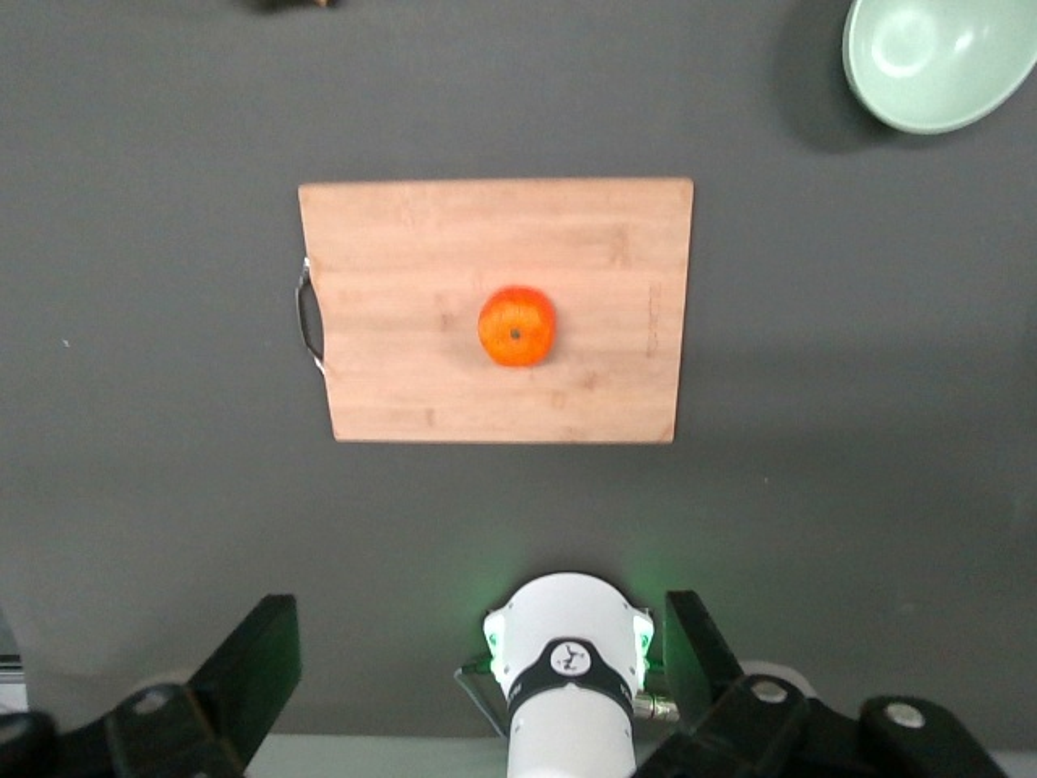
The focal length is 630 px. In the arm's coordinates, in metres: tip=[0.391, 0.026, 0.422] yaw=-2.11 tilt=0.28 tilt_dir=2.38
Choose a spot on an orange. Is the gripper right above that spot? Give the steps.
Orange: at (516, 316)
Going straight down, the gripper lands at: (537, 310)
Error right in the picture ≈ -0.018 m
Error up in the picture ≈ -0.004 m
Picture right, in the arm's axes = (cos(yaw), sin(yaw)) = (cos(-2.11), sin(-2.11)) = (-0.513, -0.858)
Picture up, in the arm's axes = (-sin(yaw), cos(yaw)) = (0.858, -0.513)
Move = error right · picture right + error up · picture up = -0.018 · (-0.513, -0.858) + (-0.004) · (0.858, -0.513) = (0.006, 0.017) m
New position = tip + move = (0.391, 0.026) + (0.006, 0.017) = (0.397, 0.043) m
Length of the move = √(0.006² + 0.017²) = 0.018 m
Lined up (within 0.02 m)? 0.018 < 0.02, so yes
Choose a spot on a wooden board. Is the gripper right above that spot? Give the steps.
Wooden board: at (409, 258)
Going straight down, the gripper lands at: (537, 310)
Error right in the picture ≈ -0.114 m
Error up in the picture ≈ 0.037 m
Picture right, in the arm's axes = (cos(yaw), sin(yaw)) = (cos(-2.11), sin(-2.11)) = (-0.513, -0.858)
Picture up, in the arm's axes = (-sin(yaw), cos(yaw)) = (0.858, -0.513)
Move = error right · picture right + error up · picture up = -0.114 · (-0.513, -0.858) + 0.037 · (0.858, -0.513) = (0.090, 0.079) m
New position = tip + move = (0.391, 0.026) + (0.090, 0.079) = (0.481, 0.105) m
Length of the move = √(0.090² + 0.079²) = 0.120 m
Lined up (within 0.02 m)? 0.120 ≥ 0.02, so no
